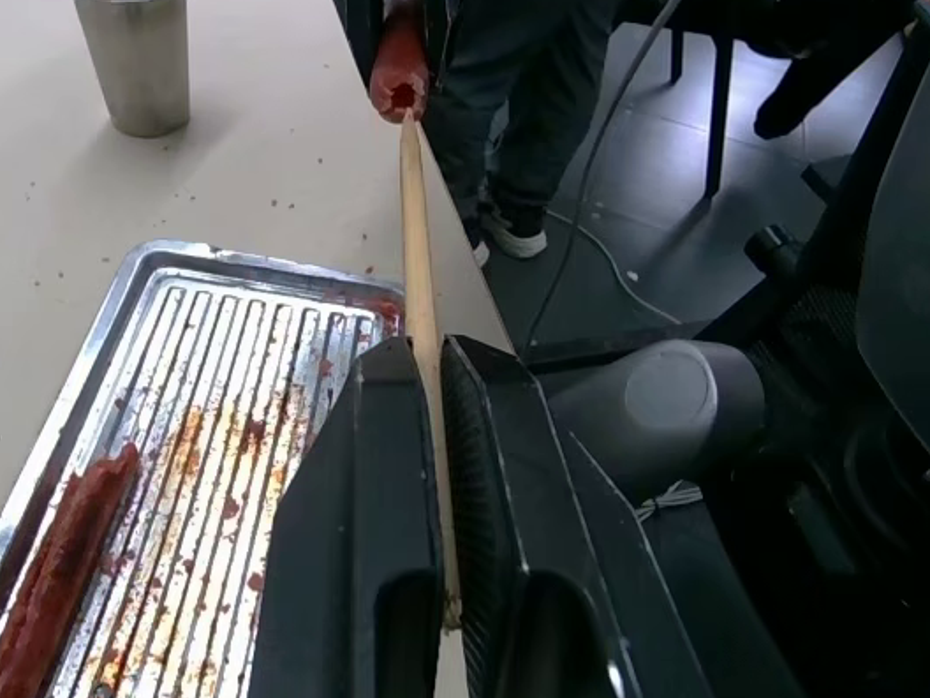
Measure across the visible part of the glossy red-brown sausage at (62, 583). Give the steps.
Physical size ≈ 1.9 cm
Endpoints: (31, 570), (84, 593)
Size in pixels = √((84 - 31)² + (593 - 570)²) = 58 px
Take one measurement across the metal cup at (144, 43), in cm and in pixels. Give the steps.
Physical size ≈ 5.0 cm
Endpoints: (88, 45), (185, 42)
Size in pixels = √((185 - 88)² + (45 - 42)²) = 97 px
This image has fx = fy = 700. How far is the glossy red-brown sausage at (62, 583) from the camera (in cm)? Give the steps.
Depth = focal length · physical size / size in pixels = 700 · 1.9 / 58 = 22.9 cm
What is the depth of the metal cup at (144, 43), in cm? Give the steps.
Depth = focal length · physical size / size in pixels = 700 · 5.0 / 97 = 36.1 cm
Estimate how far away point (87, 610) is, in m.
0.227
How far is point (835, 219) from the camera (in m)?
0.548
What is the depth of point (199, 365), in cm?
29.4
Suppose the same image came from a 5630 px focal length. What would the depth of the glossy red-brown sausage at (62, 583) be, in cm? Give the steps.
Depth = focal length · physical size / size in pixels = 5630 · 1.9 / 58 = 184.4 cm
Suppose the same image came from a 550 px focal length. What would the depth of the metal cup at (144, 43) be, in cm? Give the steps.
Depth = focal length · physical size / size in pixels = 550 · 5.0 / 97 = 28.4 cm
